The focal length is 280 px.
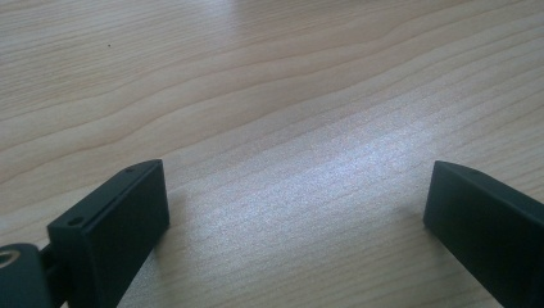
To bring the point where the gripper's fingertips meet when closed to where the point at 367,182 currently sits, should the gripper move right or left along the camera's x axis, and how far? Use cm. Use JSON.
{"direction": "right", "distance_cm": 2.7}

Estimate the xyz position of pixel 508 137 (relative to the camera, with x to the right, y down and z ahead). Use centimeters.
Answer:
(9.9, -0.7, 11.6)

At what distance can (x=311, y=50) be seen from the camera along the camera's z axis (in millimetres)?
137

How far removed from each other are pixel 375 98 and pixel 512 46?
0.081 metres

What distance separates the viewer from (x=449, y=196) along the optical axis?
2.92 inches

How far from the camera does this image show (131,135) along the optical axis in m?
0.115

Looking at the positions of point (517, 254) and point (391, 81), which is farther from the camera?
point (391, 81)

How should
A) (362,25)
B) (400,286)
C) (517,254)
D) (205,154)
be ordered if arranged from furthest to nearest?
(362,25)
(205,154)
(400,286)
(517,254)

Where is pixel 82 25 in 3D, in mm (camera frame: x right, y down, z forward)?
(-100, -68, 146)

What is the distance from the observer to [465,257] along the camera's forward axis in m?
0.070

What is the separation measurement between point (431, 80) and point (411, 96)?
0.051ft

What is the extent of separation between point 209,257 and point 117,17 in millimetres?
136

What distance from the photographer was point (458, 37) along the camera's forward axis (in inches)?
5.58

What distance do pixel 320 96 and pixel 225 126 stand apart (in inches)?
1.73

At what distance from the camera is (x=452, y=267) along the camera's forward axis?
9.4cm

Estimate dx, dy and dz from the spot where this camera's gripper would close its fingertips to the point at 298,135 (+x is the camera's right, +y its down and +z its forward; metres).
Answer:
(0.001, -0.015, 0.002)

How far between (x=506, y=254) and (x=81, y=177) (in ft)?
0.436

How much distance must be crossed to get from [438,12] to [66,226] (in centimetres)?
18.6

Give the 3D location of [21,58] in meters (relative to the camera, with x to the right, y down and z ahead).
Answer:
(-0.122, -0.047, 0.135)

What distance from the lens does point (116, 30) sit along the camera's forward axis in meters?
0.144

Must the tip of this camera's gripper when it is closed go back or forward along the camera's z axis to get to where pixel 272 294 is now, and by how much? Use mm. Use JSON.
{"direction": "back", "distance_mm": 23}

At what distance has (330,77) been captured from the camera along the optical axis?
13.0cm

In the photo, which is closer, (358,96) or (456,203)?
(456,203)

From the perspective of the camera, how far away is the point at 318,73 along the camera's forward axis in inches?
5.14

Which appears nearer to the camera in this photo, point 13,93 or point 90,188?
point 90,188

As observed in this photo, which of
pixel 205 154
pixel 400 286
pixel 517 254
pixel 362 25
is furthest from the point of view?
pixel 362 25

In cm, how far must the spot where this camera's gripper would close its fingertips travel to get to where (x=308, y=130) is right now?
1.9
